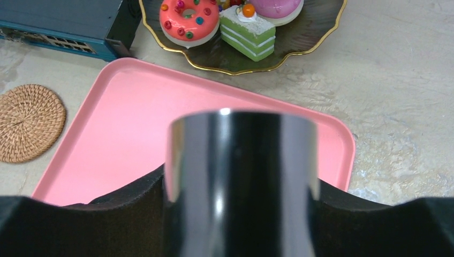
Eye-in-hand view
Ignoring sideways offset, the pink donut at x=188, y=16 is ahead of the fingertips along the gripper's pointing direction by one hundred seventy-four millimetres.
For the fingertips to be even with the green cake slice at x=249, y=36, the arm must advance one hundred forty-six millimetres.
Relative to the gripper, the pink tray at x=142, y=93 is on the left.
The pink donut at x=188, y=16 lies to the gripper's left.
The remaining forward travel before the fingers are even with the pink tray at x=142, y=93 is one hundred thirty millimetres.
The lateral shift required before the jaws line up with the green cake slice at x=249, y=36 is twenty-one millimetres right.
